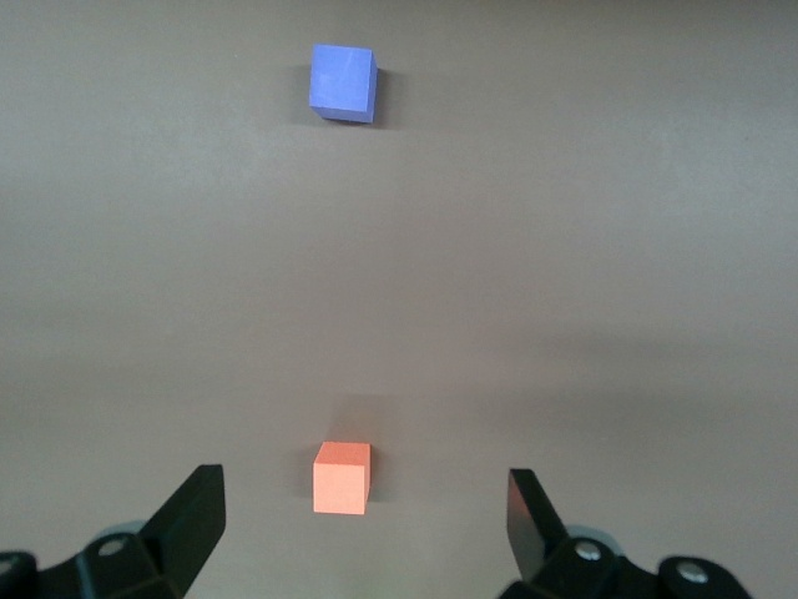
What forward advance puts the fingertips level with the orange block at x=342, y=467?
37.7 cm

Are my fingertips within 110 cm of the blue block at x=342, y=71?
yes

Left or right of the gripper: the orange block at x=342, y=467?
left

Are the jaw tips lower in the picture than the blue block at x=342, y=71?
yes

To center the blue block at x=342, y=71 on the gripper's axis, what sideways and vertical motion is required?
left: 4.6 cm / up: 25.1 cm

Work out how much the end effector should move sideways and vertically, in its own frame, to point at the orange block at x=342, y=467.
left: 5.5 cm / down: 17.7 cm

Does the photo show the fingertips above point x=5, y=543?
yes

